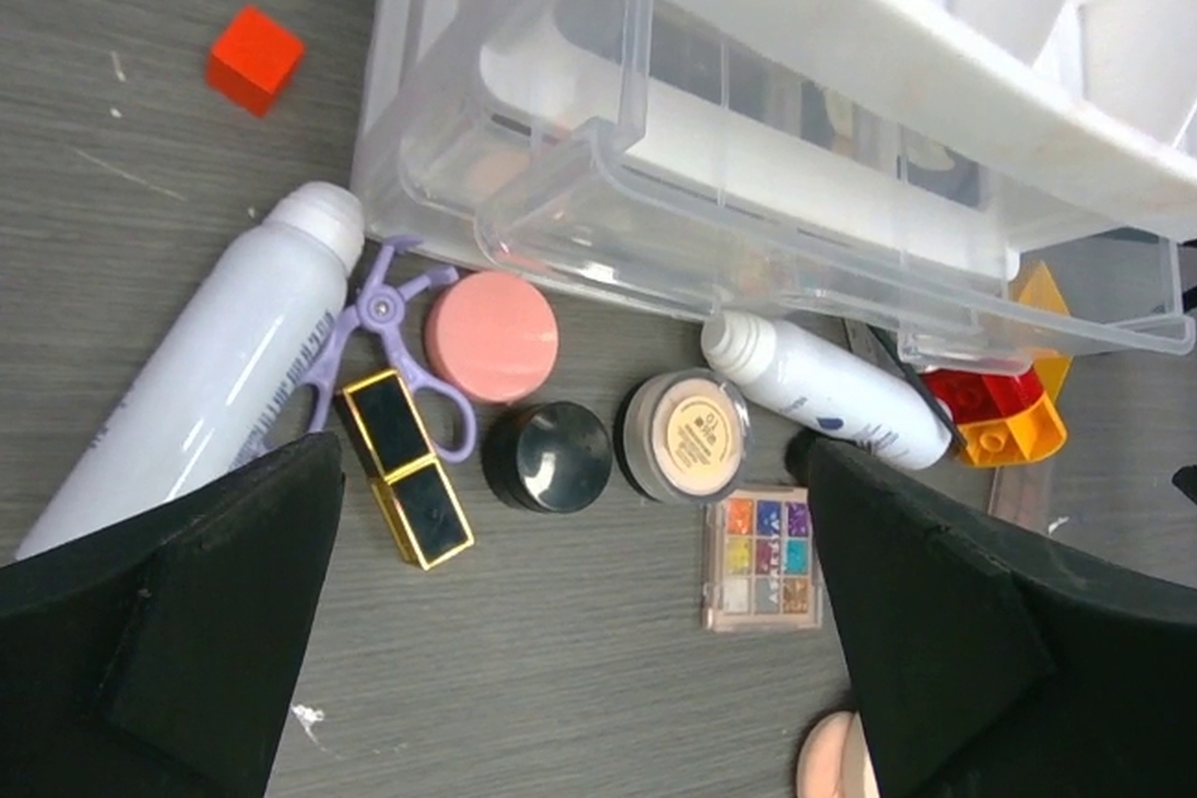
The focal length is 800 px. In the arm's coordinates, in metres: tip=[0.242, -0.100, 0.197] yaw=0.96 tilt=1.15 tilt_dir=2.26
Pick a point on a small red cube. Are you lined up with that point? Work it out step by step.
Small red cube: pixel (256, 52)
Spot straight below the gripper: (331, 489)
Offset right in the image ≈ -0.045 m
Offset up in the image ≈ 0.153 m
Image right, in the arm's axes = (cos(yaw), sin(yaw)) = (cos(0.96), sin(0.96)) = (0.574, 0.819)
Image up, in the arm's axes = (-sin(yaw), cos(yaw)) = (-0.819, 0.574)
Move = offset right · image right + offset up · image up = -0.045 · (0.574, 0.819) + 0.153 · (-0.819, 0.574) = (-0.151, 0.051) m
Target = tip + move = (0.242, -0.100) + (-0.151, 0.051) = (0.091, -0.049) m
Distance to move = √((-0.151)² + 0.051²) = 0.159 m
Lined up (within 0.02 m)? 0.159 ≥ 0.02, so no
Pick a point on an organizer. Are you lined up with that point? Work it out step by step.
Organizer: pixel (768, 112)
Spot straight below the gripper: (331, 489)
Offset right in the image ≈ 0.087 m
Offset up in the image ≈ 0.111 m
Image right, in the arm's axes = (cos(yaw), sin(yaw)) = (cos(0.96), sin(0.96)) = (0.574, 0.819)
Image up, in the arm's axes = (-sin(yaw), cos(yaw)) = (-0.819, 0.574)
Move = offset right · image right + offset up · image up = 0.087 · (0.574, 0.819) + 0.111 · (-0.819, 0.574) = (-0.041, 0.135) m
Target = tip + move = (0.242, -0.100) + (-0.041, 0.135) = (0.201, 0.035) m
Distance to move = √((-0.041)² + 0.135²) = 0.141 m
Lined up (within 0.02 m)? 0.141 ≥ 0.02, so no
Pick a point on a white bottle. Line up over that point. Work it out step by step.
White bottle: pixel (197, 410)
Spot straight below the gripper: (331, 489)
Offset right in the image ≈ -0.053 m
Offset up in the image ≈ 0.022 m
Image right, in the arm's axes = (cos(yaw), sin(yaw)) = (cos(0.96), sin(0.96)) = (0.574, 0.819)
Image up, in the arm's axes = (-sin(yaw), cos(yaw)) = (-0.819, 0.574)
Move = offset right · image right + offset up · image up = -0.053 · (0.574, 0.819) + 0.022 · (-0.819, 0.574) = (-0.048, -0.031) m
Target = tip + move = (0.242, -0.100) + (-0.048, -0.031) = (0.194, -0.131) m
Distance to move = √((-0.048)² + (-0.031)²) = 0.057 m
Already lined up (within 0.02 m)? 0.057 ≥ 0.02, so no
